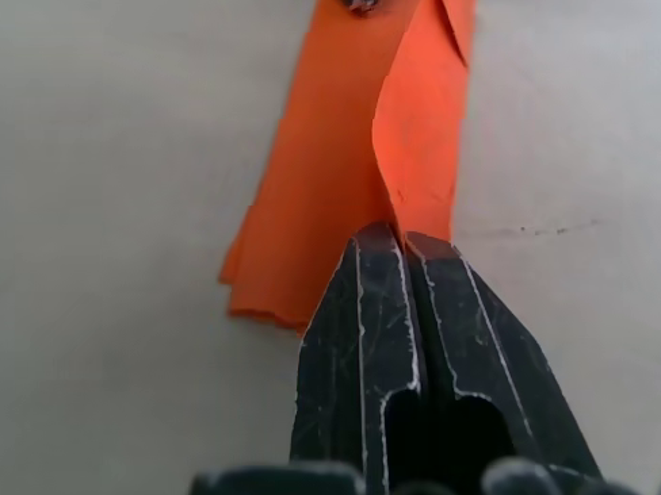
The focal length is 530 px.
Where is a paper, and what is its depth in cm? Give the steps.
Pixel: (402, 164)
Edge pixels: (285, 112), (455, 173)
Size in pixels = sqrt((455 - 285)^2 + (173 - 112)^2) = 181 px
Real size ≈ 3.9 cm
Depth = focal length * real size / size in pixels = 530 * 3.9 / 181 = 11.4 cm
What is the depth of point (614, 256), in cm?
11.5
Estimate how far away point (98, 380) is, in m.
0.077
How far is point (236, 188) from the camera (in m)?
0.100
